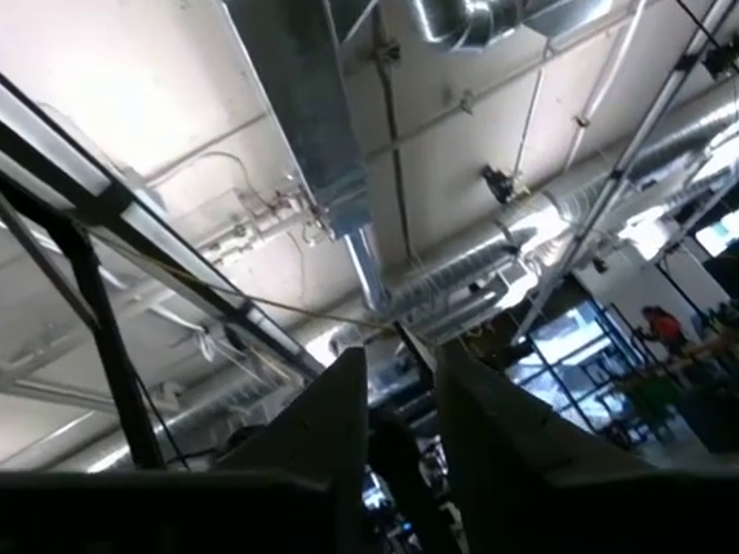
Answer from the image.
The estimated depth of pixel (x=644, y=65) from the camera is 12.5 feet.
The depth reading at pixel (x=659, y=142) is 13.9 feet.
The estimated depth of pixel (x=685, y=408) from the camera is 15.3 feet.
